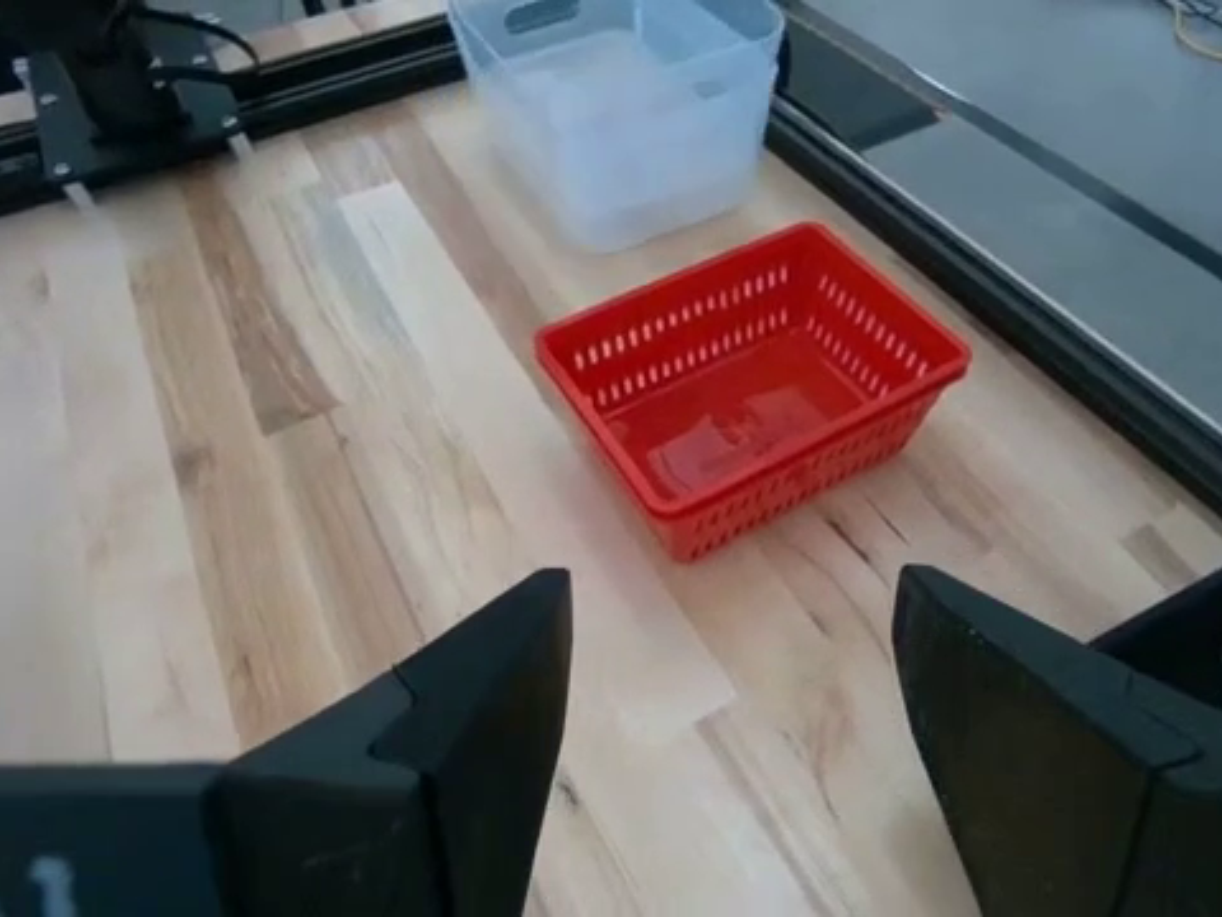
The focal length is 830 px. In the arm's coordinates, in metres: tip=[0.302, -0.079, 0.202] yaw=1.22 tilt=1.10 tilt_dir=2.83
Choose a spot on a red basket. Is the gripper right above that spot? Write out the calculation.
Red basket: at (752, 378)
Going straight down, the gripper lands: below the picture
Offset right in the picture: about 0.022 m
Offset up in the picture: about 0.254 m
Picture right, in the arm's axes = (cos(yaw), sin(yaw)) = (cos(1.22), sin(1.22)) = (0.344, 0.939)
Picture up, in the arm's axes = (-sin(yaw), cos(yaw)) = (-0.939, 0.344)
Move = offset right * picture right + offset up * picture up = 0.022 * (0.344, 0.939) + 0.254 * (-0.939, 0.344) = (-0.231, 0.108) m
Target = tip + move = (0.302, -0.079) + (-0.231, 0.108) = (0.071, 0.029) m
Length of the move = sqrt((-0.231)^2 + 0.108^2) = 0.255 m
Lined up (within 0.02 m)? 0.255 >= 0.02, so no
